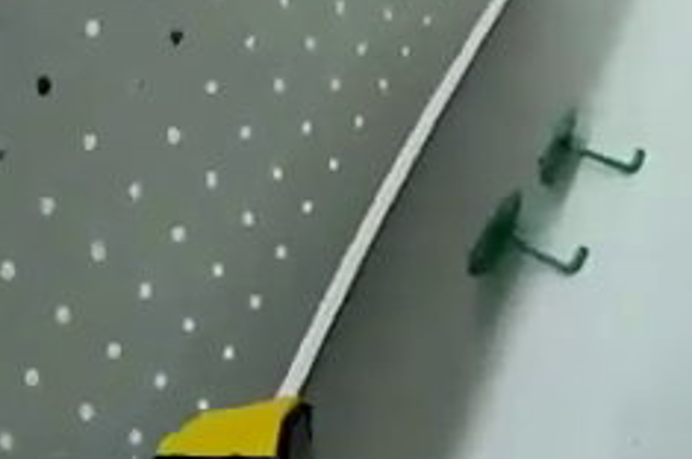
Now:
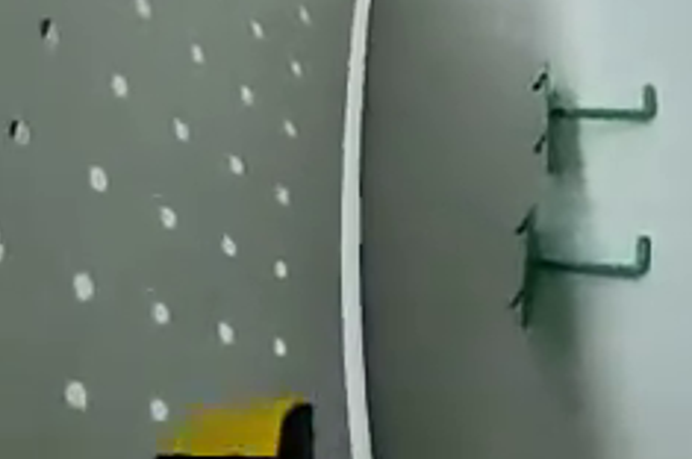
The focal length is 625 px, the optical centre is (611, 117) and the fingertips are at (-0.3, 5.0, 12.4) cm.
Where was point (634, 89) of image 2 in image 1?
[629, 149]
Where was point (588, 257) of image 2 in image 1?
[540, 246]
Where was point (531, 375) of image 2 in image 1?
[465, 308]
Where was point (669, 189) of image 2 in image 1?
[629, 225]
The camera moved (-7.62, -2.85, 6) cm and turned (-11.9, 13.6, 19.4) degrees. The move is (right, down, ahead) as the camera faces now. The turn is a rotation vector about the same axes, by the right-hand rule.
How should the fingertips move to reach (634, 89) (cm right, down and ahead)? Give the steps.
Match in image 1: (629, 149)
Lens distortion: small
With the camera's turn undone = (629, 149) rotated by (11.9, -13.6, -19.4) degrees = (468, 37)
Parallax in x = 468 - 634 = -166 px
Pixels from centre = 468 - 611 = -143 px
Depth = (focal length × move right - pixels from centre × move ahead) / parallax = (625 × (-7.62) - (-143) × 6) / (-166) = (-4762.5 - (-858)) / (-166) = -3904.5 / (-166) = 23.5 cm
Right of the camera = (x - centre x) × depth / focal length = (634 - 611) × 23.5 / 625 = 0.9 cm
Down from the camera = (y - centre y) × depth / focal length = (89 - 117) × 23.5 / 625 = -1.1 cm
From the fingertips = (right, down, depth) - fingertips = (0.9, -1.1, 23.5) - (-0.3, 5.0, 12.4) = (1.2, -6.1, 11.1) cm
If I closed now, would that point be between the fingertips? no
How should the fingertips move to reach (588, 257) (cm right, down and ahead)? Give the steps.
Match in image 1: (540, 246)
Lens distortion: small
With the camera's turn undone = (540, 246) rotated by (11.9, -13.6, -19.4) degrees = (416, 161)
Parallax in x = 416 - 588 = -172 px
Pixels from centre = 416 - 611 = -195 px
Depth = (focal length × move right - pixels from centre × move ahead) / parallax = (625 × (-7.62) - (-195) × 6) / (-172) = (-4762.5 - (-1170)) / (-172) = -3592.5 / (-172) = 20.9 cm
Right of the camera = (x - centre x) × depth / focal length = (588 - 611) × 20.9 / 625 = -0.8 cm
Down from the camera = (y - centre y) × depth / focal length = (257 - 117) × 20.9 / 625 = 4.7 cm
From the fingertips = (right, down, depth) - fingertips = (-0.8, 4.7, 20.9) - (-0.3, 5.0, 12.4) = (-0.5, -0.3, 8.5) cm
If I closed now, would that point be between the fingertips? no
